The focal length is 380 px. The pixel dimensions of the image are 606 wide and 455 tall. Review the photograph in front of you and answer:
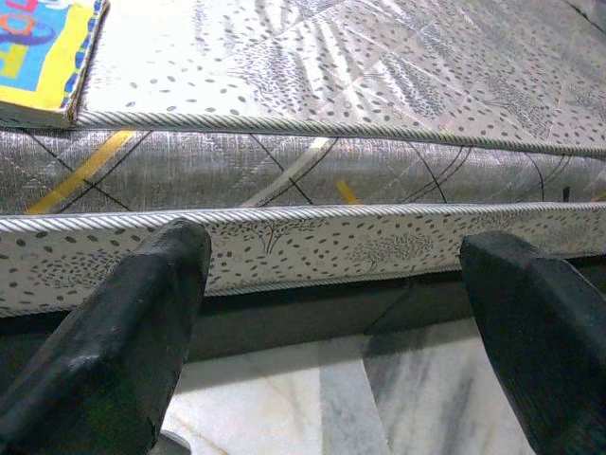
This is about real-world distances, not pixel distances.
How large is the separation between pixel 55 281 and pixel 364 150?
282 mm

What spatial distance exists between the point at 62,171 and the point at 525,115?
1.533 feet

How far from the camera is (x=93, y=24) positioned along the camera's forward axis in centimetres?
31.6

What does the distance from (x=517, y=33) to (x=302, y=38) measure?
0.423 metres

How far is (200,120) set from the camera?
27.6cm

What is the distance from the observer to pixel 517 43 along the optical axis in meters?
0.592

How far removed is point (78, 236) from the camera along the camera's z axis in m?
0.287

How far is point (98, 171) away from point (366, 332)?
53.2 centimetres

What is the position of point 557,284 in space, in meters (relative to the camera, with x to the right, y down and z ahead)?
(0.044, 0.011, 0.067)

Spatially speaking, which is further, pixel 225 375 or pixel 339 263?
pixel 225 375

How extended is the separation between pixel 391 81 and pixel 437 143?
0.088 metres

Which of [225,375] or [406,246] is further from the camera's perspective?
[225,375]

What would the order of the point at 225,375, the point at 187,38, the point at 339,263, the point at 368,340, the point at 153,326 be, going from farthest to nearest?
the point at 368,340, the point at 225,375, the point at 339,263, the point at 187,38, the point at 153,326

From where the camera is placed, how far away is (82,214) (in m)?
0.274

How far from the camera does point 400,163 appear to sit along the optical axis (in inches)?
13.59

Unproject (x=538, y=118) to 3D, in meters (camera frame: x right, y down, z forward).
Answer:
(0.274, -0.121, 0.449)

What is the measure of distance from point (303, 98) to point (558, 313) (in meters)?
0.303

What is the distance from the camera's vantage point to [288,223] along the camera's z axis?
343 mm

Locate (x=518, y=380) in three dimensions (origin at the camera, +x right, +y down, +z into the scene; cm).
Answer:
(4.2, 3.1, 7.6)

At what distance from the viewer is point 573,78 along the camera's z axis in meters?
0.564

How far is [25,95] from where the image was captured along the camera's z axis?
0.239 meters

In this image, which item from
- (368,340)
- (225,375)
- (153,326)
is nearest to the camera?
(153,326)
